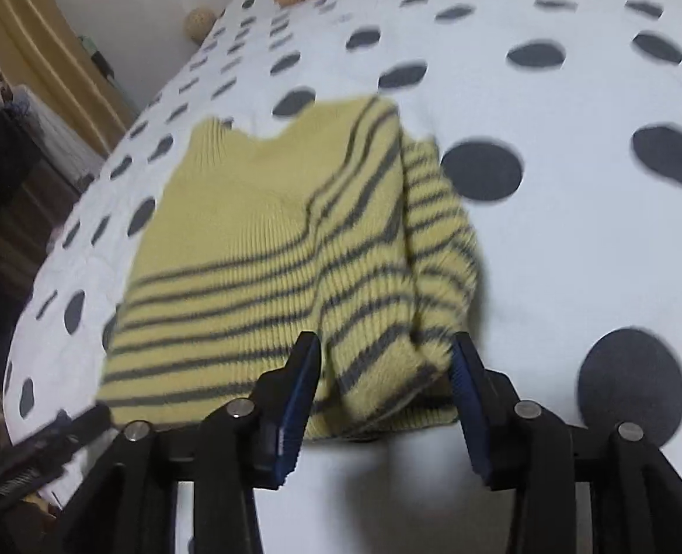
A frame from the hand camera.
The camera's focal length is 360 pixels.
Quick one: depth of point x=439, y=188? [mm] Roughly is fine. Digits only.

185

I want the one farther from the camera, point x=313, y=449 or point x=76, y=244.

point x=76, y=244

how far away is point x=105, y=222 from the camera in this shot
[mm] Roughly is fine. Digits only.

502

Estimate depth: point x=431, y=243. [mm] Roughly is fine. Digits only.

164

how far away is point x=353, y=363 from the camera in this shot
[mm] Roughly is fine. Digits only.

134

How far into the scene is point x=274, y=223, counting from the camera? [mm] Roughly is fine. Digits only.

210

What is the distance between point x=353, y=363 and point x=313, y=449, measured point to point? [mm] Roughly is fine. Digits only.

82

